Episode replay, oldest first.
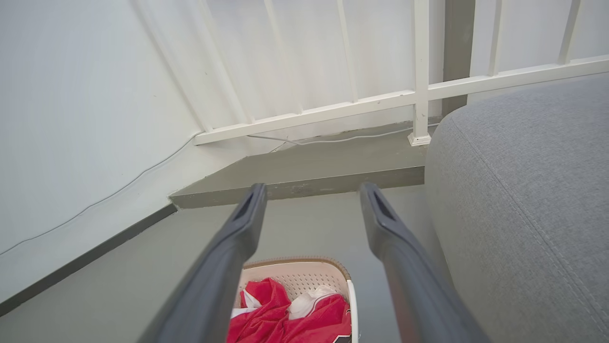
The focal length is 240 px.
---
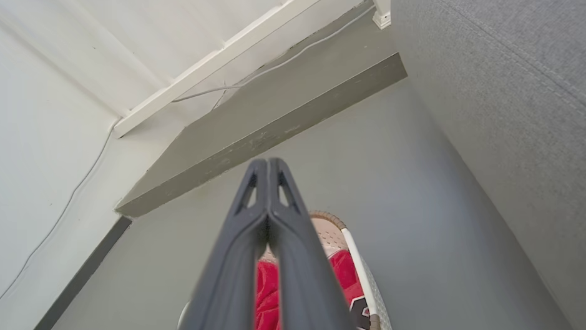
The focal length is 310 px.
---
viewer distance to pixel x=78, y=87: 81.0 centimetres.
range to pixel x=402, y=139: 62.9 centimetres.
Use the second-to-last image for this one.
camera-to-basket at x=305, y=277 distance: 49.0 centimetres.
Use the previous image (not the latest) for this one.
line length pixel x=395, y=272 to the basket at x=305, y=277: 46.2 centimetres.
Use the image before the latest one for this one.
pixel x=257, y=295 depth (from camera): 48.3 centimetres.
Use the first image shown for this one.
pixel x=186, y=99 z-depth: 87.2 centimetres.
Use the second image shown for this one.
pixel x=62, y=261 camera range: 90.4 centimetres.
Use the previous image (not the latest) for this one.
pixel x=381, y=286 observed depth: 50.8 centimetres.
